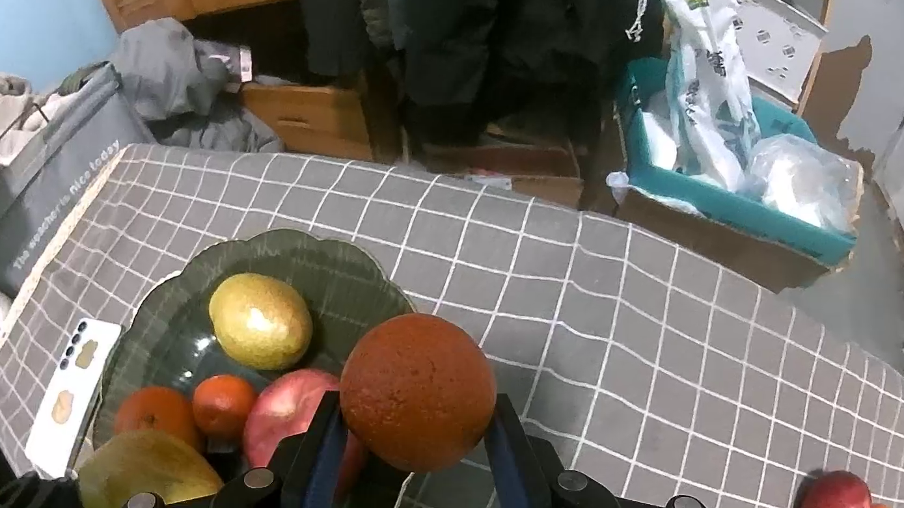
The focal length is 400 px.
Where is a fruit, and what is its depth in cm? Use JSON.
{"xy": [418, 387], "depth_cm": 9.6}
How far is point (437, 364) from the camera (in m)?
0.099
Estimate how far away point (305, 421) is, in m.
0.186
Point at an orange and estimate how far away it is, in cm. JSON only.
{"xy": [223, 401], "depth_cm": 22.6}
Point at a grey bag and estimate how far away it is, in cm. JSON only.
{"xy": [104, 122], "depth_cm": 39.2}
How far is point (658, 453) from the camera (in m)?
0.205
